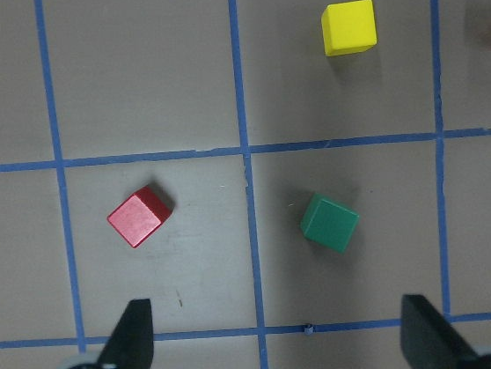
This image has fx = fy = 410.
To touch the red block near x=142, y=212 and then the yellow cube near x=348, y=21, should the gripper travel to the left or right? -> right
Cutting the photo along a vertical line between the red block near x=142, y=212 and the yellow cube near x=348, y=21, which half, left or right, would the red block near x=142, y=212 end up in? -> left
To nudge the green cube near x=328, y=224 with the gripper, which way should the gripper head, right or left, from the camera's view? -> right
